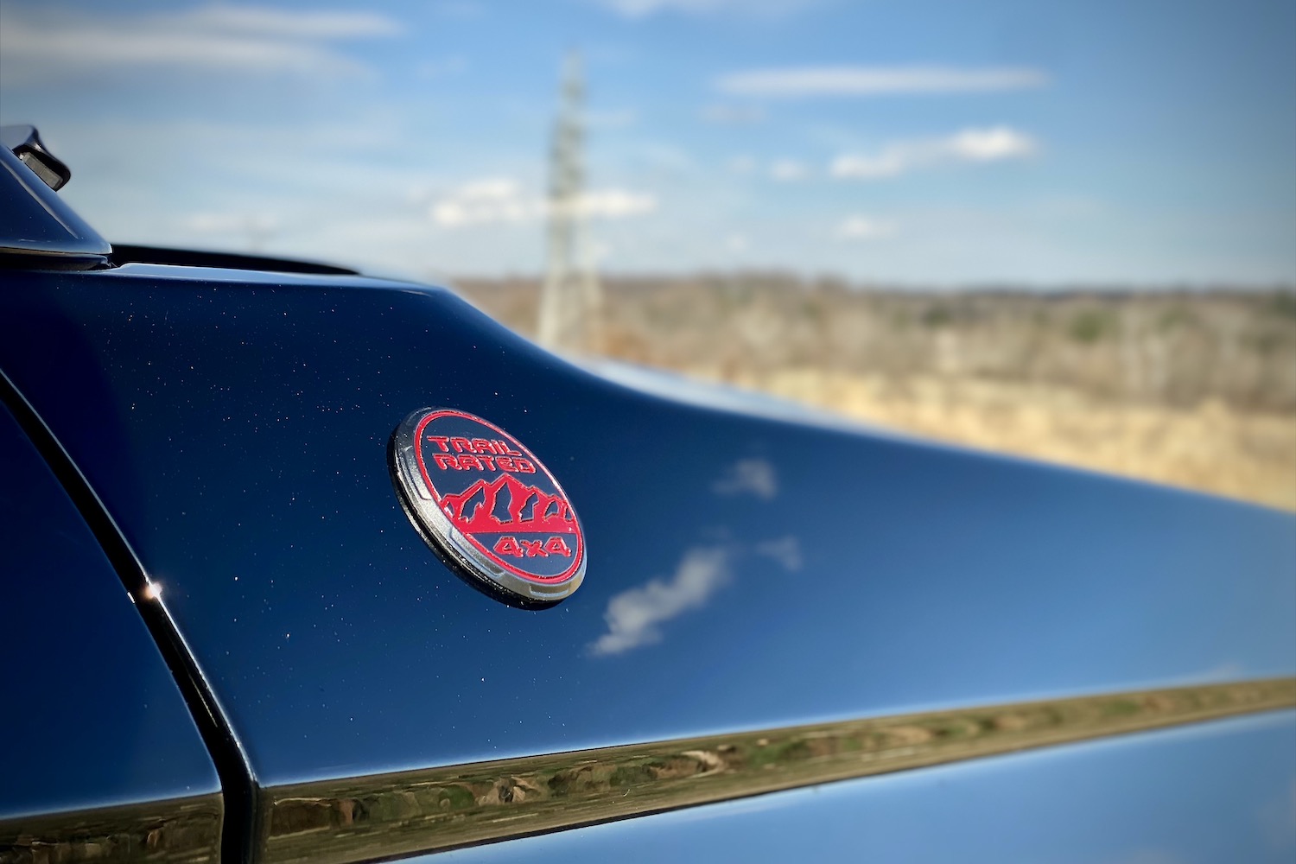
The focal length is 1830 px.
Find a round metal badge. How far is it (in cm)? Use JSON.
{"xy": [487, 504], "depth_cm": 46.5}
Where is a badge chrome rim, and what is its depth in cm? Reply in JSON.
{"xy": [460, 540], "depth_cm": 45.5}
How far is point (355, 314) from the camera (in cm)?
49.0
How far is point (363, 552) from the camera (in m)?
0.44
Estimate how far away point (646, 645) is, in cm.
47.9
